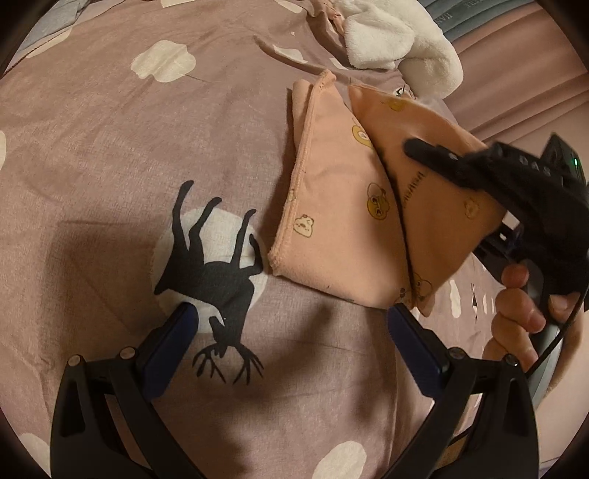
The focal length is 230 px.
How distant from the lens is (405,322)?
8.9cm

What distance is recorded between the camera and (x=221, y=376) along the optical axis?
9.2cm

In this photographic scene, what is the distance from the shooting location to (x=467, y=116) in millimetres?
986

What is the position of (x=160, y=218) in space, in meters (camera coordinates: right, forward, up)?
(-0.068, 0.099, 0.011)

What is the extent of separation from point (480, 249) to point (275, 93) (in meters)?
0.232

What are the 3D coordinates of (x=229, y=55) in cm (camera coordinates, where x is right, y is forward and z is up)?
(-6.7, 16.4, 18.7)

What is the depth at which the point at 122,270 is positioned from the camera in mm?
81

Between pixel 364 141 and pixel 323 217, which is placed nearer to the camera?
pixel 323 217

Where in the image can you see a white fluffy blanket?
(398,40)

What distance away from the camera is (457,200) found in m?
0.117

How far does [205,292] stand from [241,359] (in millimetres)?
39

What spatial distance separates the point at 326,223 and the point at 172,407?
13.5 centimetres

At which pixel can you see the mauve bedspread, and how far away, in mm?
[147, 147], 101 mm

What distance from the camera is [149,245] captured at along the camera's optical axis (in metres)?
0.092

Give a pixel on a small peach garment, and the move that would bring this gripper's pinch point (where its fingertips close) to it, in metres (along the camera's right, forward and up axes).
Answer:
(331, 206), offset (0.024, 0.014, 0.057)

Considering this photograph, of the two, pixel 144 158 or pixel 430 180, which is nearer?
pixel 144 158

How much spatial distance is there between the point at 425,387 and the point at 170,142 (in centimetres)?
17.6

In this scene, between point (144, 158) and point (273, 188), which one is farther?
point (273, 188)

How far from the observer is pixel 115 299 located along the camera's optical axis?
0.075 m

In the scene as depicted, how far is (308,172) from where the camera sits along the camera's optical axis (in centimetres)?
14.5
